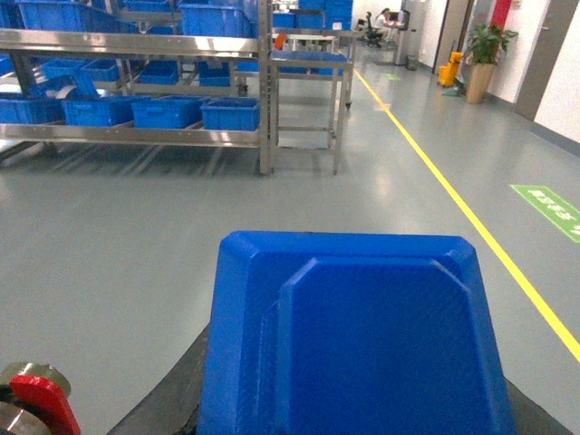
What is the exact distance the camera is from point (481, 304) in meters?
0.07

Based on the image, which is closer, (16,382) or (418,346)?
(418,346)

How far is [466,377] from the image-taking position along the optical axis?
61mm

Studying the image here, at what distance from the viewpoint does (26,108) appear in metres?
2.30

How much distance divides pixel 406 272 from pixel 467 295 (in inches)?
0.44

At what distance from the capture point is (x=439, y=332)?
0.06 meters

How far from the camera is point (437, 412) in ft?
0.20

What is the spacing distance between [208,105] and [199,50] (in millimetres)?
420

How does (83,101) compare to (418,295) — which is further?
(83,101)

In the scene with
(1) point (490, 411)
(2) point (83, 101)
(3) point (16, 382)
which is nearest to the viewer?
(1) point (490, 411)

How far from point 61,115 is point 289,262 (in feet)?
10.17

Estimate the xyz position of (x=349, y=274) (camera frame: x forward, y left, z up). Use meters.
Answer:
(0.063, -0.009, -0.008)

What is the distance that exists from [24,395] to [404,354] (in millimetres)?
407

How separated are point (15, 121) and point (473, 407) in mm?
3024

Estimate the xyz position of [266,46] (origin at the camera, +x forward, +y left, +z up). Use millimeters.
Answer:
(2159, 189, 1069)

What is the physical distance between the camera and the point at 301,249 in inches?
2.59

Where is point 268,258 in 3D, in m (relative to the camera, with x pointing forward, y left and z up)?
(0.065, 0.005, -0.006)

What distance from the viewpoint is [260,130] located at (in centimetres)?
250.4

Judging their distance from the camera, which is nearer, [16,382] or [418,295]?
[418,295]

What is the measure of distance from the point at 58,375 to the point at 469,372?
422mm

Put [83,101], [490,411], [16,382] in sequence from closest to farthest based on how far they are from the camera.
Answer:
[490,411], [16,382], [83,101]

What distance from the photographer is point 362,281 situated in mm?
63

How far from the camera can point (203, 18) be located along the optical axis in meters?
2.05
